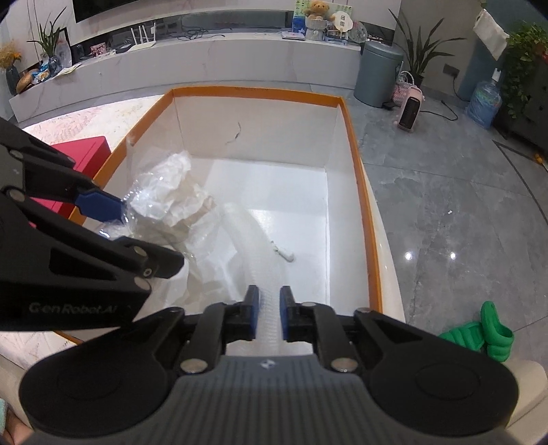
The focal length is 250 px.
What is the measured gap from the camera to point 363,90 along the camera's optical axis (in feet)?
4.382

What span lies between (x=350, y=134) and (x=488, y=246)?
102.2 centimetres

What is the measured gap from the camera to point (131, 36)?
1272 mm

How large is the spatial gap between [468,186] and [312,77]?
1.145 meters

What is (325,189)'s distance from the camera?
12.25 inches

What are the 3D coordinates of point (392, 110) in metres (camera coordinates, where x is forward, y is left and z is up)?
(1.365, -0.769, 0.767)

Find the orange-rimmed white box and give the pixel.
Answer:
(362, 191)

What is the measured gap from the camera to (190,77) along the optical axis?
1.440 meters

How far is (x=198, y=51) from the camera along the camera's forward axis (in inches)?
50.88

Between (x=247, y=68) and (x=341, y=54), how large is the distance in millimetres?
608

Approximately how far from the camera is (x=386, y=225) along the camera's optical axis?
82.2 cm

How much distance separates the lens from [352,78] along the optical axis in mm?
1417

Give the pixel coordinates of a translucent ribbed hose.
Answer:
[255, 246]

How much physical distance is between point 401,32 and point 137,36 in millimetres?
1918

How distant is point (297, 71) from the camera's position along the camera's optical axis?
4.633 ft

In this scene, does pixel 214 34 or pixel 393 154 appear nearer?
pixel 393 154

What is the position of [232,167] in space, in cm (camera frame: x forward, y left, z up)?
(33.0, 5.1, 8.5)

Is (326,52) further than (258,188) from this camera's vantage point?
Yes
